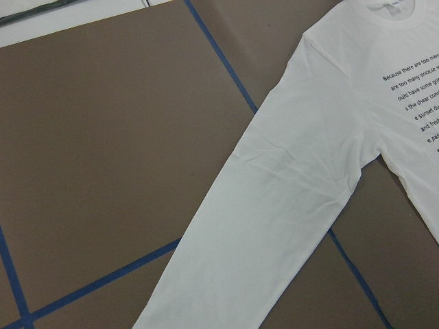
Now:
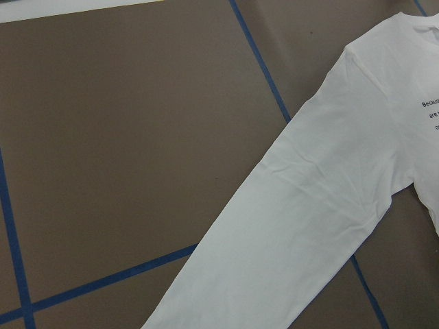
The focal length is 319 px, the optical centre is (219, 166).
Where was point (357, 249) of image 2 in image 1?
[333, 222]
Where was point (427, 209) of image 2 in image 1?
[397, 176]
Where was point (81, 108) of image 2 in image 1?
[56, 126]
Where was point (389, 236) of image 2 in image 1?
[363, 206]
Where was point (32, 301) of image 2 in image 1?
[30, 311]
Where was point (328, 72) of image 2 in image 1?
[288, 61]
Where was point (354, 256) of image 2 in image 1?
[331, 230]
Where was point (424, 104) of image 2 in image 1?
[384, 78]
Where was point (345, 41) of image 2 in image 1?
[302, 29]
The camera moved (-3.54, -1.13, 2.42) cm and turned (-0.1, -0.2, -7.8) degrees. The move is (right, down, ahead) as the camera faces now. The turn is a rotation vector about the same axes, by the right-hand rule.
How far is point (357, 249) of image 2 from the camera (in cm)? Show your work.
Same point in image 1: (333, 222)
Lens distortion: small
Without the rotation = (333, 222) rotated by (0.1, 0.2, 7.8) degrees = (326, 237)
Parallax in x = 326 − 357 = -31 px
Pixels from centre = 326 − 219 = 107 px
Depth = (focal length × move right − pixels from centre × move ahead) / parallax = (319 × (-3.54) − 107 × 2.42) / (-31) = (-1129.26 − 258.94) / (-31) = -1388.2 / (-31) = 44.8 cm
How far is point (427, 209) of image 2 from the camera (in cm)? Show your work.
Same point in image 1: (397, 176)
Lens distortion: small
Without the rotation = (397, 176) rotated by (0.1, 0.2, 7.8) degrees = (395, 200)
Parallax in x = 395 − 427 = -32 px
Pixels from centre = 395 − 219 = 176 px
Depth = (focal length × move right − pixels from centre × move ahead) / parallax = (319 × (-3.54) − 176 × 2.42) / (-32) = (-1129.26 − 425.92) / (-32) = -1555.18 / (-32) = 48.6 cm
